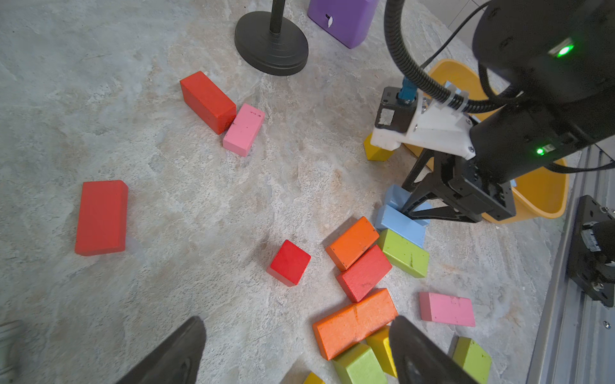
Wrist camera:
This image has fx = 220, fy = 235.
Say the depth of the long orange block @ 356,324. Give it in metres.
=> 0.204
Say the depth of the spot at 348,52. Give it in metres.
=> 0.370
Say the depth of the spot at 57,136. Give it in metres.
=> 0.206
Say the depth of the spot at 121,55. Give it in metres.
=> 0.256
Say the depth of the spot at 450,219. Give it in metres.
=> 0.230
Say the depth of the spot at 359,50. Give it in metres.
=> 0.381
